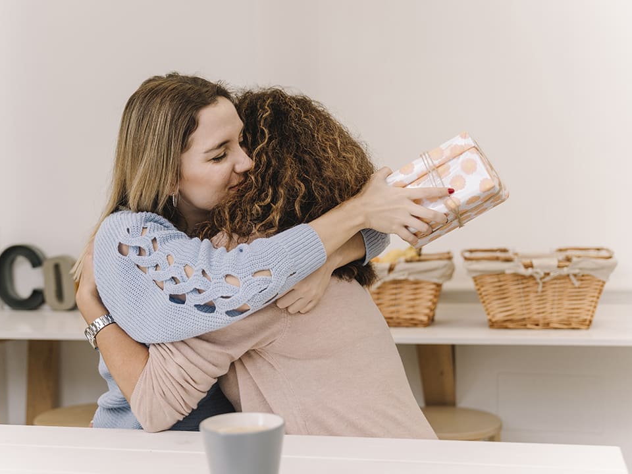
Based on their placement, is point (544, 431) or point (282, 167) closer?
point (282, 167)

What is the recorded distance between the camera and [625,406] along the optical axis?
7.82ft

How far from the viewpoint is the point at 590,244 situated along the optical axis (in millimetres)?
2384

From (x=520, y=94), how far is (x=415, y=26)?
15.2 inches

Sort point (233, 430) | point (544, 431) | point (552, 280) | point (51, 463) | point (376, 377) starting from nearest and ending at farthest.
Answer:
point (233, 430) < point (51, 463) < point (376, 377) < point (552, 280) < point (544, 431)

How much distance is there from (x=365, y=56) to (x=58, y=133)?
1091 millimetres

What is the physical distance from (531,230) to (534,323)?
43 cm

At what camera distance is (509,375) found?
2.48m

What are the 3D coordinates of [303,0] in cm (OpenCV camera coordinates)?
(-4, -75, 253)

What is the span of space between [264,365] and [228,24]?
1711 mm

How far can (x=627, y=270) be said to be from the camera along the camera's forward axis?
7.75 ft

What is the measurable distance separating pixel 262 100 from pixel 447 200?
352 millimetres

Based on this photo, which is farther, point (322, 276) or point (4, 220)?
point (4, 220)

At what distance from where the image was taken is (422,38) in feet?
8.16

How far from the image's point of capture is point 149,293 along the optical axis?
106cm

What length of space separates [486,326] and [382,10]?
3.42 ft

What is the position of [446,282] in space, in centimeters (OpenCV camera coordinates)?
(41, 14, 252)

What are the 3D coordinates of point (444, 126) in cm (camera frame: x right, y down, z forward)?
(40, -34, 247)

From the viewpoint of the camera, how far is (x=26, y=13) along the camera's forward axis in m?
2.75

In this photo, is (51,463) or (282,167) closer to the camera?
(51,463)

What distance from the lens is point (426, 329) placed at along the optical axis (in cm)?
210

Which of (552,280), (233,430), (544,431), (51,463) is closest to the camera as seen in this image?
(233,430)

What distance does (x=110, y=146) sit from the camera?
8.85 feet
